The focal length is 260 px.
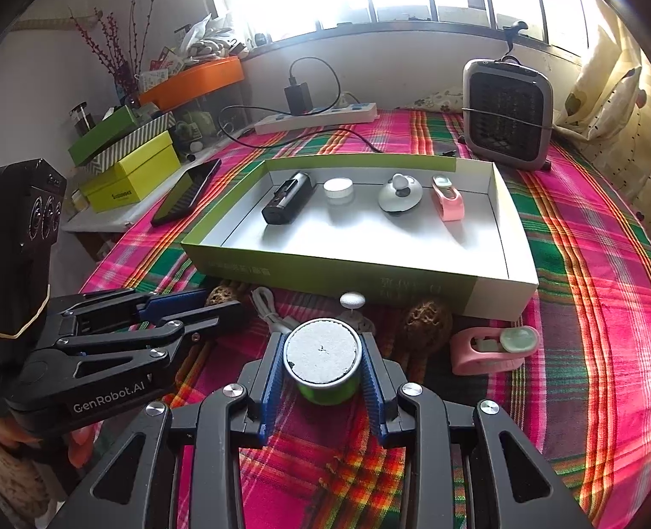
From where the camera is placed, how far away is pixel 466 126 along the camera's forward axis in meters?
0.264

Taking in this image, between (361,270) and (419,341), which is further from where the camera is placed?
(361,270)

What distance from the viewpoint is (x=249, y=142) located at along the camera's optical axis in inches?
19.14

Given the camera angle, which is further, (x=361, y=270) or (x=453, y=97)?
(x=453, y=97)

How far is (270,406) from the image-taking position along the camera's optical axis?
0.253 ft

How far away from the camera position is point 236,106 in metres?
0.582

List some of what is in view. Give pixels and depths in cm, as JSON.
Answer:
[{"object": "pale green cap", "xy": [519, 339], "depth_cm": 9.9}]

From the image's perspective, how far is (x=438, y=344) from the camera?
0.113 meters

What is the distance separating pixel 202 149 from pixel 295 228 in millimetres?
509

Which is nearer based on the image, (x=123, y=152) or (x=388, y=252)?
(x=388, y=252)

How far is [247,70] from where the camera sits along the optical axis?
1.818ft

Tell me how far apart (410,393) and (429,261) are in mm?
116

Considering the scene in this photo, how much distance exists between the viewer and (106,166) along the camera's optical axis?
0.335 m

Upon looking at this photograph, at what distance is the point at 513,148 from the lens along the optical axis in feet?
0.758

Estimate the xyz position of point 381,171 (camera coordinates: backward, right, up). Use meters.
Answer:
(-0.240, 0.055, 0.091)

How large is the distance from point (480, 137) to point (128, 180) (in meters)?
0.577

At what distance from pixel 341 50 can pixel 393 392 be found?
669 mm

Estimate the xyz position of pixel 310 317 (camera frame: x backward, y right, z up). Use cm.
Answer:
(-16.0, -0.9, -3.3)
